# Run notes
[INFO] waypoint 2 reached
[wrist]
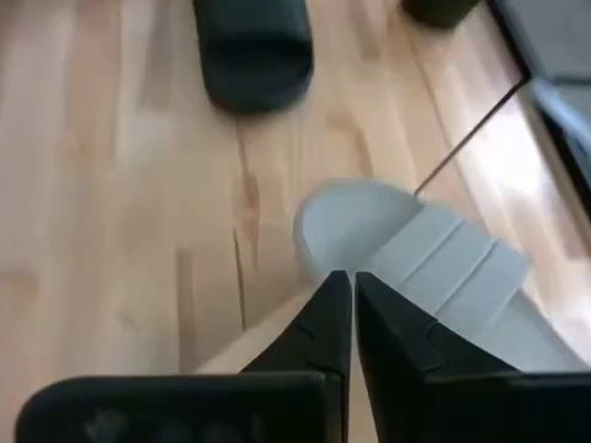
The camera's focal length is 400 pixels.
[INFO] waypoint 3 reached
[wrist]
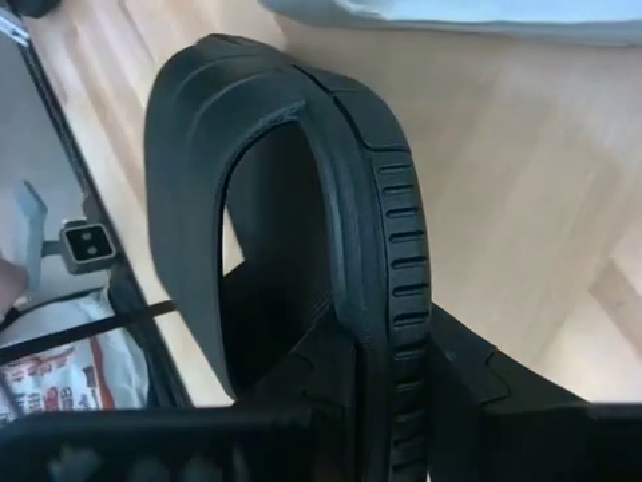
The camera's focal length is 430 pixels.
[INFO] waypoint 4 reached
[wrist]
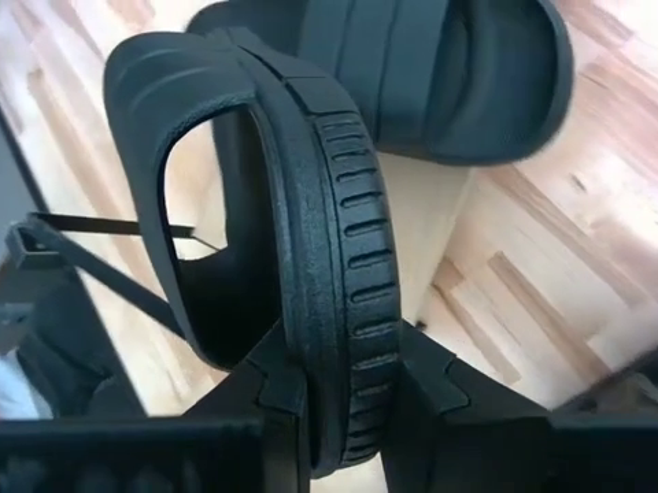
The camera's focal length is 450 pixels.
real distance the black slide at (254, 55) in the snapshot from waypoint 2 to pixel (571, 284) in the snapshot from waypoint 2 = 36.1 cm
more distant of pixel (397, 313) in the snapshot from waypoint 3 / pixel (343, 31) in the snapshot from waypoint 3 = Pixel (343, 31) in the snapshot from waypoint 3
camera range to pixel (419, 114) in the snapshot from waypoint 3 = 24.9 cm
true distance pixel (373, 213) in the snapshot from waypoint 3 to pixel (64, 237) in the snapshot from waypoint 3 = 47.9 cm
